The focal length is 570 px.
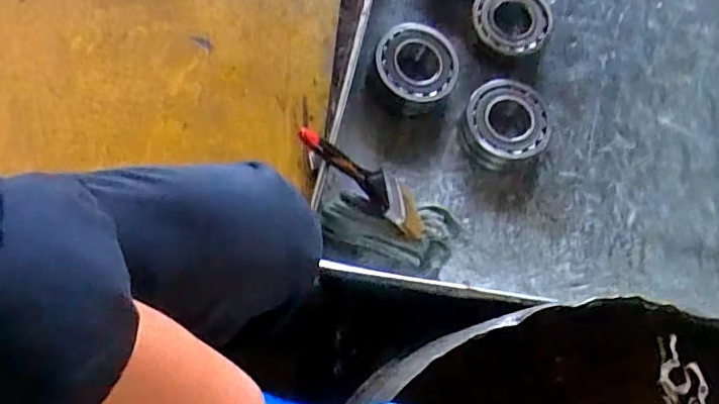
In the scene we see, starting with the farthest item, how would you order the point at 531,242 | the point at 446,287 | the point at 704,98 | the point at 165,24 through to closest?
the point at 165,24
the point at 704,98
the point at 531,242
the point at 446,287

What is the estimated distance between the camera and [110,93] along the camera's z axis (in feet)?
2.85

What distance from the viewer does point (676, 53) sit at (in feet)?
2.73

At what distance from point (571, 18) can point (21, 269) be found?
813 millimetres

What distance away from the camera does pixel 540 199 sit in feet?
2.48

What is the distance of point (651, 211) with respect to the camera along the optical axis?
758 millimetres

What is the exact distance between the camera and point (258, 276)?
1.162ft

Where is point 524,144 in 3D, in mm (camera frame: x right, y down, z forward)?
(213, -74, 733)

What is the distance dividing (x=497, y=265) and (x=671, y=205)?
26.2 centimetres

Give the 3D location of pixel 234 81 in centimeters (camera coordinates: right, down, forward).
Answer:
(-19.5, -18.9, 88.9)

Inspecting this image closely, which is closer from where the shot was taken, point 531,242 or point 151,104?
point 531,242

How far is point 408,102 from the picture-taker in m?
0.74

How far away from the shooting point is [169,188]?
352 millimetres

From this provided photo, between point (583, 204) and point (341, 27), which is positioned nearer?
point (583, 204)

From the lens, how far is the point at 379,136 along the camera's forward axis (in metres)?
0.81

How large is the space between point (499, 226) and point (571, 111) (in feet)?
0.68

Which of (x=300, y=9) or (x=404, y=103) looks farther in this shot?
(x=300, y=9)

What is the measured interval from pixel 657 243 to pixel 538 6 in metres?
0.36

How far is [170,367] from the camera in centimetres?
26.4

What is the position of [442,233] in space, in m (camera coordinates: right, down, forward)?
(0.105, 0.040, 0.713)

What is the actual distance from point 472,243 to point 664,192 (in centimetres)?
28.2

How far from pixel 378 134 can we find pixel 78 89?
1.533ft

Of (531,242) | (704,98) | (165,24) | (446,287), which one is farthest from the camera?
(165,24)
